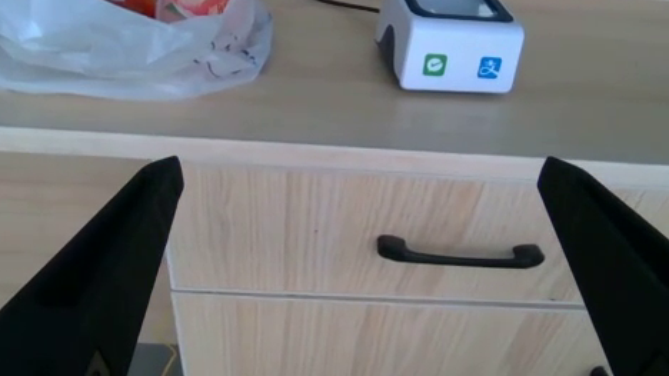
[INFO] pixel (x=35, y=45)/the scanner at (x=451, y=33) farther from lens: scanner at (x=451, y=33)
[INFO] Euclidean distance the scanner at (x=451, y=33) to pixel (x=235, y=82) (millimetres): 165
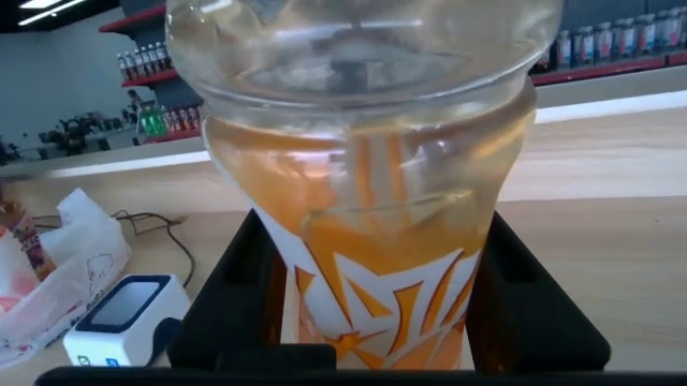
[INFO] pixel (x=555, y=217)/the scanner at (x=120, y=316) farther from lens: pixel (x=555, y=217)
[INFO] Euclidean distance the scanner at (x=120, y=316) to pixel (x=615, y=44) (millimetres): 1925
